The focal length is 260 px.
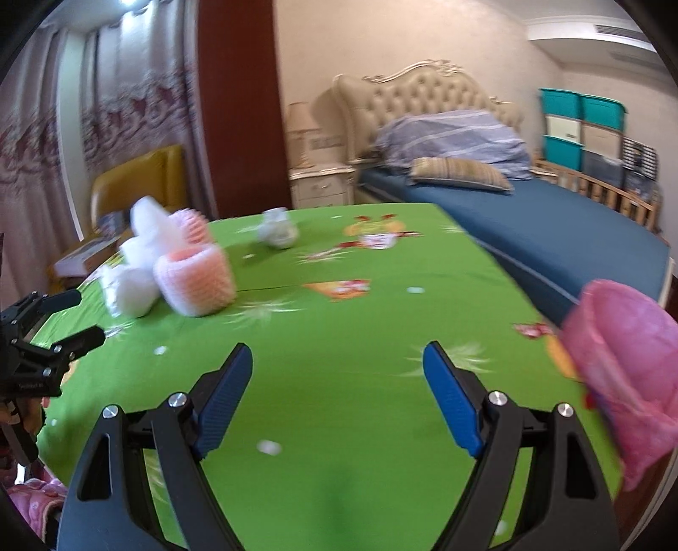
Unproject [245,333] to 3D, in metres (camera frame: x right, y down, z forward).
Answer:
(-0.087, 0.050, 0.232)

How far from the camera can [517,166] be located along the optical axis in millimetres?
1519

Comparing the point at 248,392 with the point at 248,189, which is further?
the point at 248,189

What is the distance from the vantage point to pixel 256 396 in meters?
0.172

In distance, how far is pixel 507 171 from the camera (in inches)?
57.97

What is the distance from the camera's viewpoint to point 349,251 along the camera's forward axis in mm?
357

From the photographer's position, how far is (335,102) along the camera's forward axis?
1.692 meters

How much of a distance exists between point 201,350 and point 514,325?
29.3cm

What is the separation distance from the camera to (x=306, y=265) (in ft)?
1.092

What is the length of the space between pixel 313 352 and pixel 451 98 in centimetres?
246.0

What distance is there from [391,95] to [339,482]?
7.333 ft

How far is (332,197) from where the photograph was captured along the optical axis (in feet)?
5.624

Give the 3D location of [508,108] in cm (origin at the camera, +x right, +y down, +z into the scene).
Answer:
(179.0, -180.1, 186.7)

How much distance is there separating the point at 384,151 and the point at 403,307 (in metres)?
1.611

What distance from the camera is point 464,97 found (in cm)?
173.9

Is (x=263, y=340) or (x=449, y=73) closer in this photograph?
(x=263, y=340)

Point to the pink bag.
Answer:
(623, 373)

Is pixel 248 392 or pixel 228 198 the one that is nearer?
pixel 248 392

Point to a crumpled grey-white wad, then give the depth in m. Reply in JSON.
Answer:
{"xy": [278, 229], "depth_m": 0.354}
